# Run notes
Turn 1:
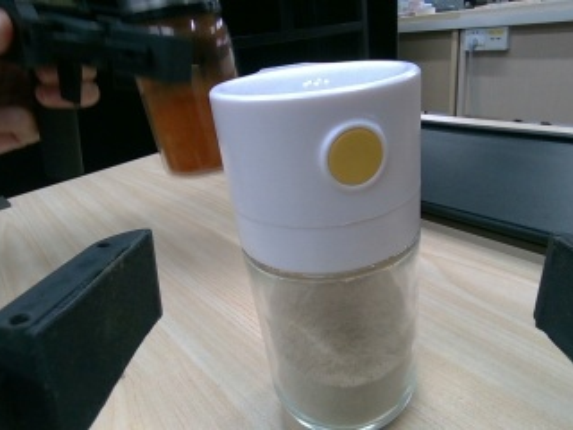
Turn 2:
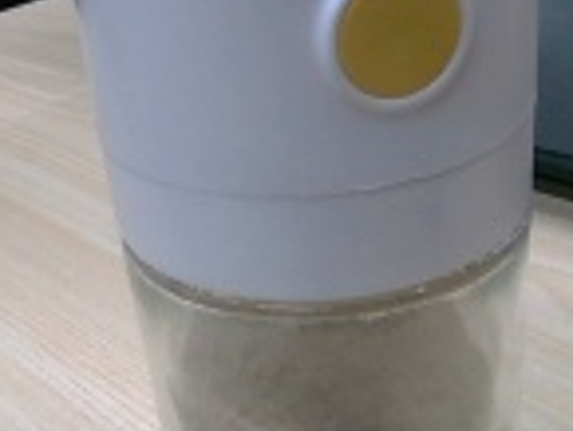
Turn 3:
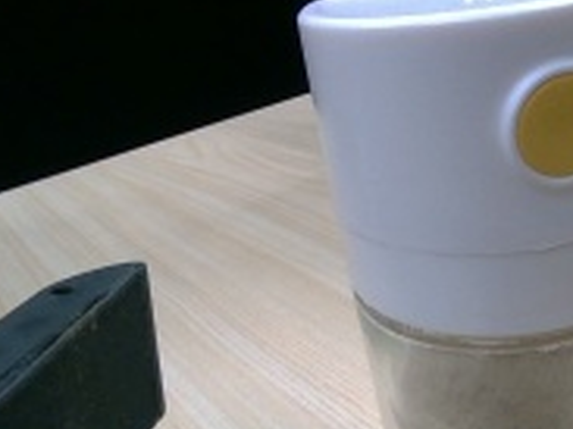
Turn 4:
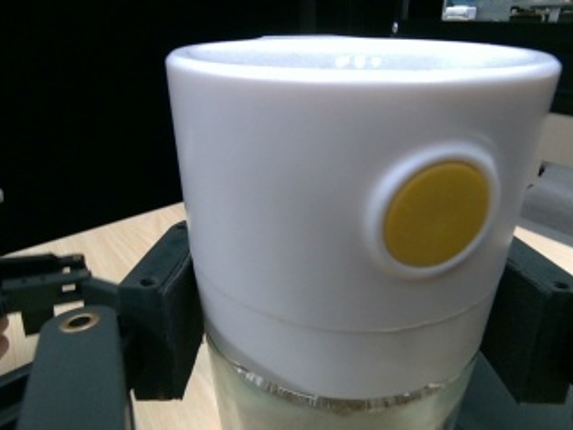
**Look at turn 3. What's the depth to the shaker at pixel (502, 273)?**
~9.0 centimetres.

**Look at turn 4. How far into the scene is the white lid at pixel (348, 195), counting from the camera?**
~5.0 centimetres.

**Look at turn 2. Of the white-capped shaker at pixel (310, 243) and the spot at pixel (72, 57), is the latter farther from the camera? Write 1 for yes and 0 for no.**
1

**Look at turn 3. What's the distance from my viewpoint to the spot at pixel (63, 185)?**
~48.1 centimetres.

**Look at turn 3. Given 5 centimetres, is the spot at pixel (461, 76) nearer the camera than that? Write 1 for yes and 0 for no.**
0

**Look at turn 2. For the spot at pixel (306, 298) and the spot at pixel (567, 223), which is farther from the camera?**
The spot at pixel (567, 223).

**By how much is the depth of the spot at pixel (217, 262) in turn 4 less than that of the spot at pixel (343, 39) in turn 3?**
2.3 centimetres.

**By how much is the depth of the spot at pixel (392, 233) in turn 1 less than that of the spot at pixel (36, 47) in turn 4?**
80.6 centimetres.

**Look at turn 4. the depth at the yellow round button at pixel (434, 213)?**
~5.2 centimetres.

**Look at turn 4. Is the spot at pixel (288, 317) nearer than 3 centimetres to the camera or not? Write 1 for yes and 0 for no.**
0

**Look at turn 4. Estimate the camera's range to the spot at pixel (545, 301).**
~6.8 centimetres.

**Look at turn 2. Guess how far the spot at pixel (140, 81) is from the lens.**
~9.2 centimetres.

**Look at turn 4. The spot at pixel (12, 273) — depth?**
~26.5 centimetres.

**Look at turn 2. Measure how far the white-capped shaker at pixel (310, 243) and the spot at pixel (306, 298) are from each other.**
~0.8 centimetres.

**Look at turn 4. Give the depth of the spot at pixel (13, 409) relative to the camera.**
~6.4 centimetres.

